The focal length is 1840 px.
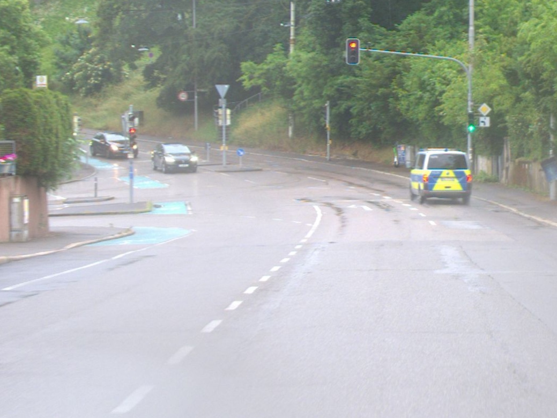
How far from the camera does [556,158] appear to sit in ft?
232

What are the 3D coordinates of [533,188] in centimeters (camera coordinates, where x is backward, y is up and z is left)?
(-7527, 86, -1049)

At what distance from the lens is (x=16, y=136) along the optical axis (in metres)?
48.6

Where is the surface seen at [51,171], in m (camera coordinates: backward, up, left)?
(-46.84, 0.93, 5.75)

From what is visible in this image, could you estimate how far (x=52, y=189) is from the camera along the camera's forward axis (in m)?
48.5

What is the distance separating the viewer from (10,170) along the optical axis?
157 feet

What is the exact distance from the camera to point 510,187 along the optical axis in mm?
75380

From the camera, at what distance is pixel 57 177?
4893 centimetres

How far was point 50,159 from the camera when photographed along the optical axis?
46.1m

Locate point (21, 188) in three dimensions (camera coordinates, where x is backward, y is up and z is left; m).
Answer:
(-44.13, 0.48, 6.13)

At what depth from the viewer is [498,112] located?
250 ft

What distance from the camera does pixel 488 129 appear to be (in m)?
76.3
